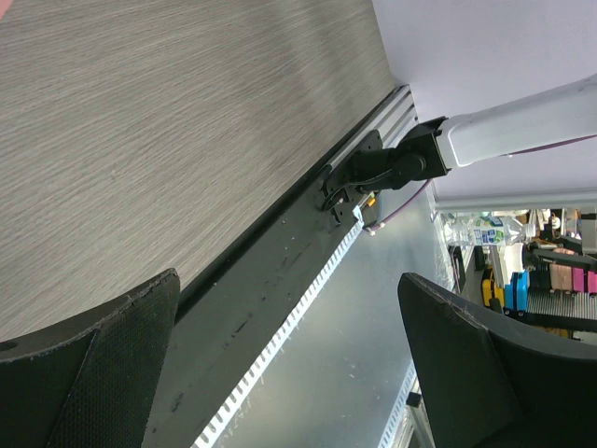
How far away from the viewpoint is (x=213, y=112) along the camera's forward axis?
14.65 inches

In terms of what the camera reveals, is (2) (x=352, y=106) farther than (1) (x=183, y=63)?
Yes

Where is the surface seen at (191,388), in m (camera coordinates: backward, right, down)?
(-0.343, -0.102, 0.153)

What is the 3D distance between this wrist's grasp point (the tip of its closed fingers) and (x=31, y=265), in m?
0.205

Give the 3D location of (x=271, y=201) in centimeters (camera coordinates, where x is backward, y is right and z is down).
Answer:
(-44.0, -3.3, -3.0)

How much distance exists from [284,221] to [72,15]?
28.3cm

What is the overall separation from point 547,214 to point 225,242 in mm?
1347

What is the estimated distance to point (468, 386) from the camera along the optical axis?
0.089m

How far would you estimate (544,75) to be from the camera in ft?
2.141

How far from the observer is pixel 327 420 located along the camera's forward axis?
52.1cm

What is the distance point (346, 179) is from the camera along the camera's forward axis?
1.821ft

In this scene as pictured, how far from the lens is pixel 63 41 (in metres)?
0.265

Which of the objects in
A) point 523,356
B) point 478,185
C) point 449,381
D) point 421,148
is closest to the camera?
point 523,356

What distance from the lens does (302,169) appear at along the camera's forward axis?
488 millimetres

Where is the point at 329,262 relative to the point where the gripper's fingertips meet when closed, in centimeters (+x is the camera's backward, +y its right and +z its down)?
(-38.0, 4.7, 3.5)

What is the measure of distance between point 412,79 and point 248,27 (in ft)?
1.549

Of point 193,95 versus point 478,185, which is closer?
point 193,95

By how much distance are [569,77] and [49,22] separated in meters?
0.765

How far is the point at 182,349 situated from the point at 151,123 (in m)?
0.206

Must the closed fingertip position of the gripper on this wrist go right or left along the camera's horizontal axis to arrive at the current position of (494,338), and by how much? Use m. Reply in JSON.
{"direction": "right", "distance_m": 0.045}

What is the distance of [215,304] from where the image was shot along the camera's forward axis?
0.368 metres

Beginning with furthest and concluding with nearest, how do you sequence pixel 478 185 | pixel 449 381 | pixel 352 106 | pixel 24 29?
pixel 478 185 > pixel 352 106 > pixel 24 29 > pixel 449 381

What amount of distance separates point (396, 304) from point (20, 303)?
614 millimetres

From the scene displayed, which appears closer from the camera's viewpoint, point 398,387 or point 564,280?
point 398,387

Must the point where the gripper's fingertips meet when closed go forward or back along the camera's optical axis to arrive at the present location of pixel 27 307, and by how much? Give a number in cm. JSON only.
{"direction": "forward", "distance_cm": 9.6}

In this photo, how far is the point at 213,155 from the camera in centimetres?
37.2

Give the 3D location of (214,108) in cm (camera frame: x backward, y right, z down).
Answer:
(-37.3, -8.7, -12.0)
